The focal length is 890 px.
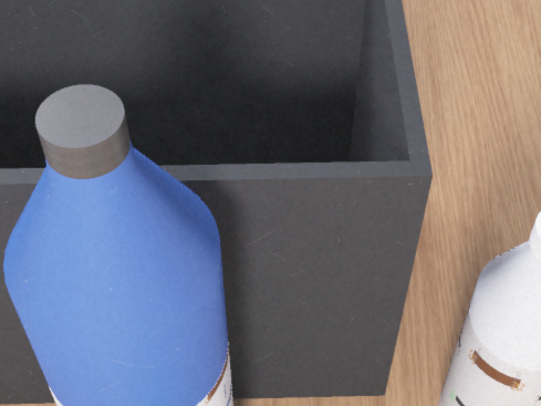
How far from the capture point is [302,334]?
514 mm

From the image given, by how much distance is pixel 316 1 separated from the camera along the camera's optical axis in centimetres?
56.6

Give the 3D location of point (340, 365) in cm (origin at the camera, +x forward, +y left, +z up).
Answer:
(54.5, -4.3, -9.9)

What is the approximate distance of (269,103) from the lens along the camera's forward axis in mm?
636

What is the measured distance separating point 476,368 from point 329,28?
0.781 ft

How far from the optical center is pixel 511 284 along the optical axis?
44.1 centimetres

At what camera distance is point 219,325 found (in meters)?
0.388

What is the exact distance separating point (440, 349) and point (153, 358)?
29.6 centimetres

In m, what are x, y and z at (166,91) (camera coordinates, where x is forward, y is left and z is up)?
(0.624, 0.072, 0.078)

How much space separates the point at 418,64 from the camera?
2.537 ft

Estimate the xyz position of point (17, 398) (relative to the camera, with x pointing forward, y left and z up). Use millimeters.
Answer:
(569, 162, -125)

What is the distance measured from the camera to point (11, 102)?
0.629 m

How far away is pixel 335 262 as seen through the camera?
18.04 inches

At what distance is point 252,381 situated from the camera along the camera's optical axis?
55.8 centimetres
